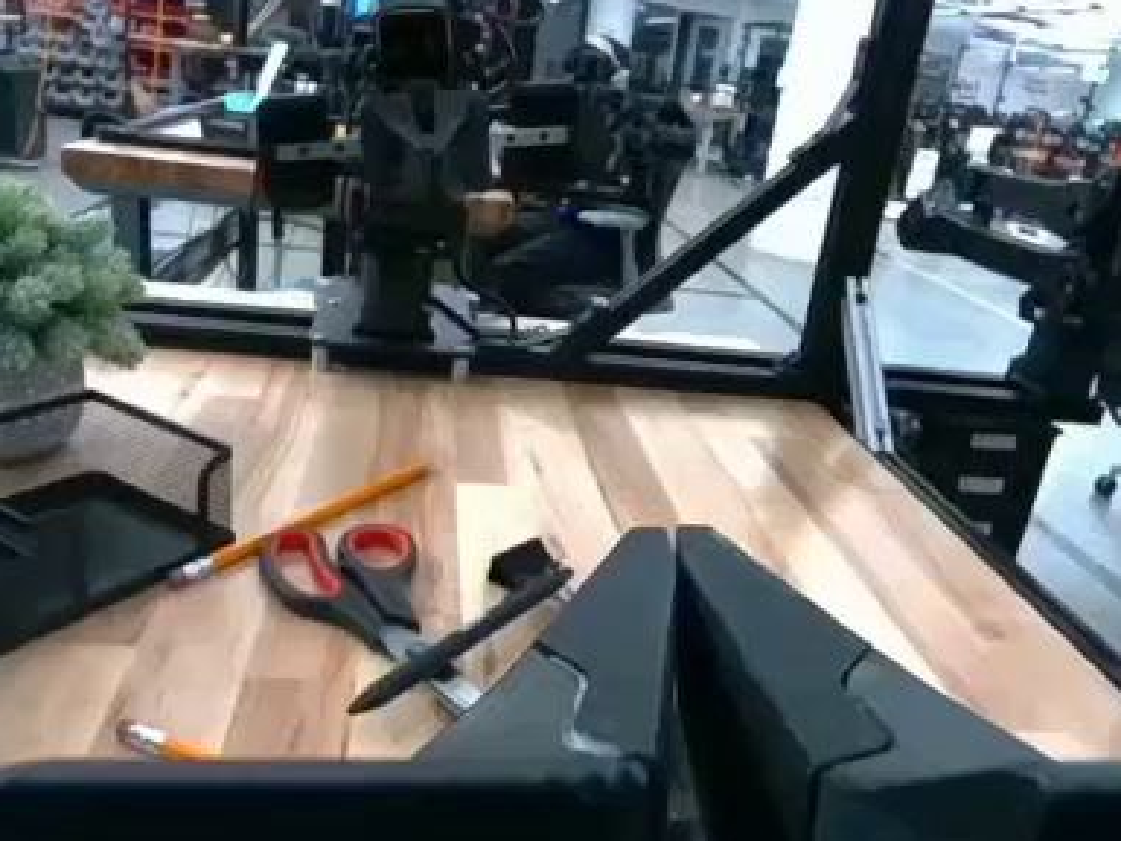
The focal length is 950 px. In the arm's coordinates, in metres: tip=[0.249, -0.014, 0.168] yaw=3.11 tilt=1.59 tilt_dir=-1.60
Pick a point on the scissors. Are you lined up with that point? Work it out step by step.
Scissors: at (342, 580)
Where the gripper would land, going straight down: below the image
Gap right in the image ≈ -0.109 m
Gap up in the image ≈ 0.292 m
Image right, in the arm's axes = (cos(yaw), sin(yaw)) = (cos(3.11), sin(3.11)) = (-1.000, 0.032)
Image up, in the arm's axes = (-sin(yaw), cos(yaw)) = (-0.032, -1.000)
Move = gap right × image right + gap up × image up = -0.109 × (-1.000, 0.032) + 0.292 × (-0.032, -1.000) = (0.100, -0.295) m
New position = tip + move = (0.249, -0.014) + (0.100, -0.295) = (0.349, -0.309) m
Distance to move = √(0.100² + (-0.295)²) = 0.311 m
Lined up (within 0.02 m)? 0.311 ≥ 0.02, so no
